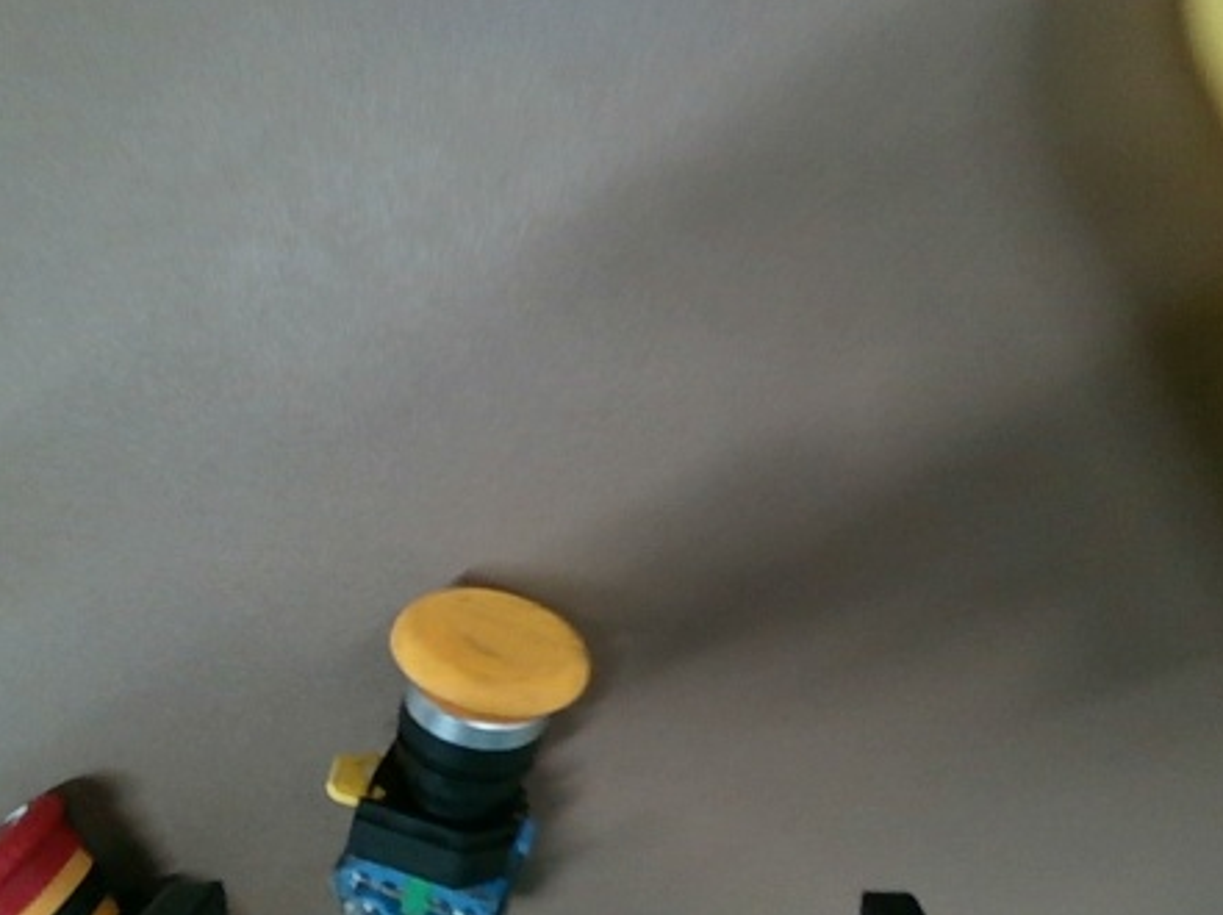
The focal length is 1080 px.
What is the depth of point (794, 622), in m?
0.223
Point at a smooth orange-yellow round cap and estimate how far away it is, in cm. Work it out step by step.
Position in the image: (497, 658)
Edge pixels: (392, 654), (586, 654)
Size in the image = 586 − 392 = 194 px
True size ≈ 3.8 cm
Distance from the camera = focal length × true size ÷ size in the image = 1080 × 3.8 ÷ 194 = 21.2 cm
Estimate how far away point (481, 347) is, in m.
0.212
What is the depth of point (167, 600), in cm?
23.8
